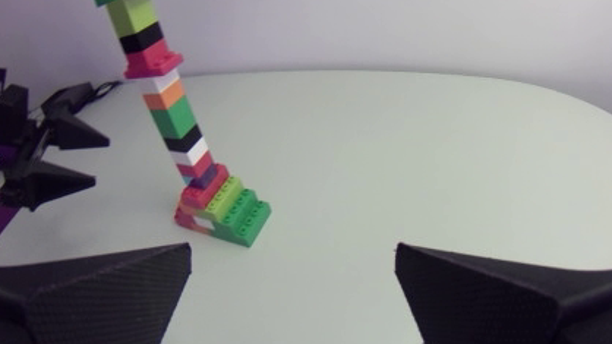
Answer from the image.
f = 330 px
Input: Taking depth into account, what's the distance between the spot at pixel <333, 157> and the spot at pixel <451, 182>?
Output: about 18.2 cm
Input: Roughly how far is the spot at pixel <555, 69> from the spot at pixel <491, 24> in the actual scene?
Output: about 18.4 cm
Input: Of the two, the spot at pixel <314, 8> and the spot at pixel <491, 24>, which is closest to the camera?
Output: the spot at pixel <491, 24>
Input: Would you say the spot at pixel <555, 69> sits under 90 cm away from the camera?
Output: yes
Input: Estimate depth: the spot at pixel <333, 157>.
Output: about 50.8 cm
Input: Between the spot at pixel <451, 182> and the spot at pixel <532, 76>, what's closest to the camera?
Output: the spot at pixel <451, 182>
Input: depth of the spot at pixel <542, 198>
Output: about 36.7 cm
